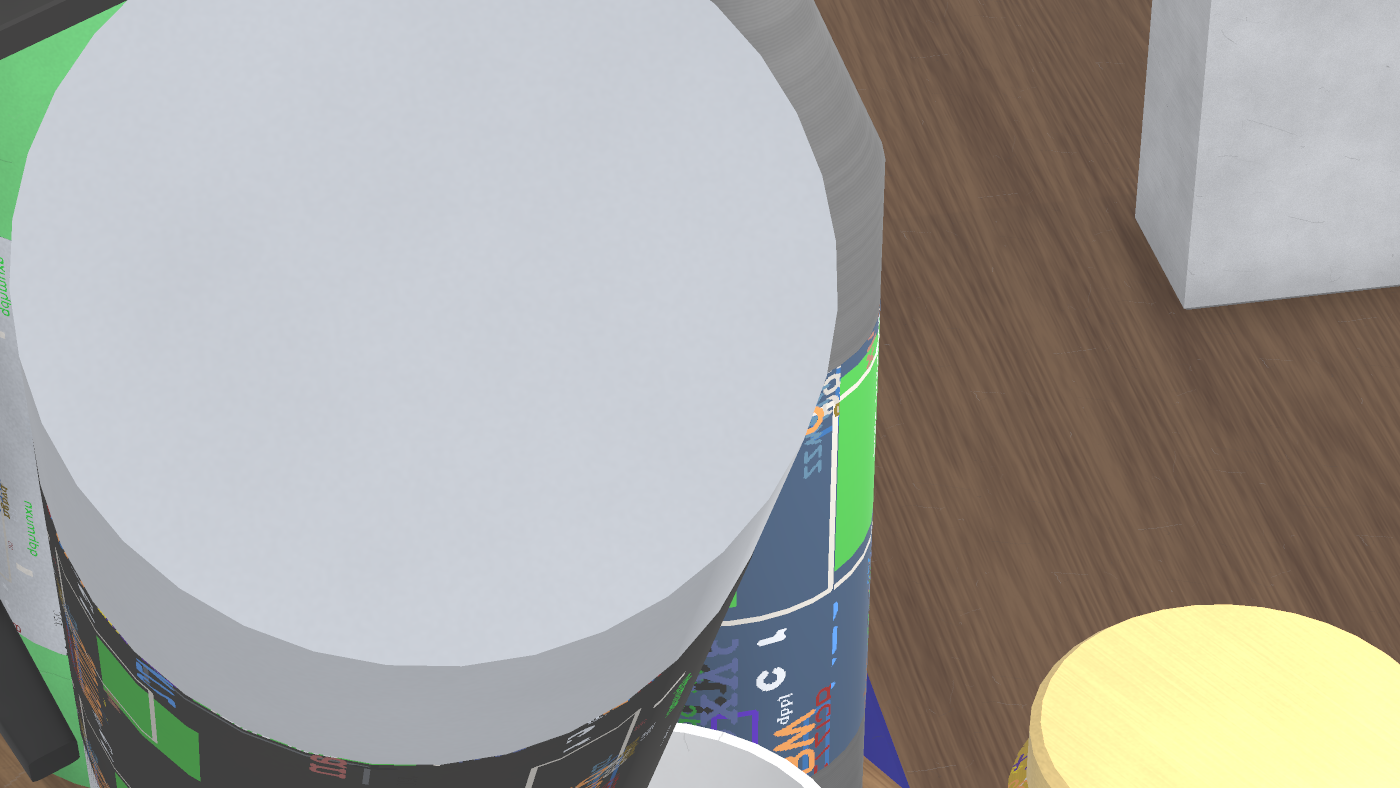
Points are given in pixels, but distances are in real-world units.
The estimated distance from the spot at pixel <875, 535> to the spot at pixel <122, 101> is 5.9 feet.
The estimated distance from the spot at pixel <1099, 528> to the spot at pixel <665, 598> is 6.0 feet.
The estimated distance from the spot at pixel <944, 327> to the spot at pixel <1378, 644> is 1.2 feet.
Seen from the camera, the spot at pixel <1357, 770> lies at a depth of 2.4 feet.
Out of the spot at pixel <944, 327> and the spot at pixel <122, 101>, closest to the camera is the spot at pixel <122, 101>.
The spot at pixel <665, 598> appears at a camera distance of 1.2 feet.
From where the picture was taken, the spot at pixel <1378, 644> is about 6.9 feet away.
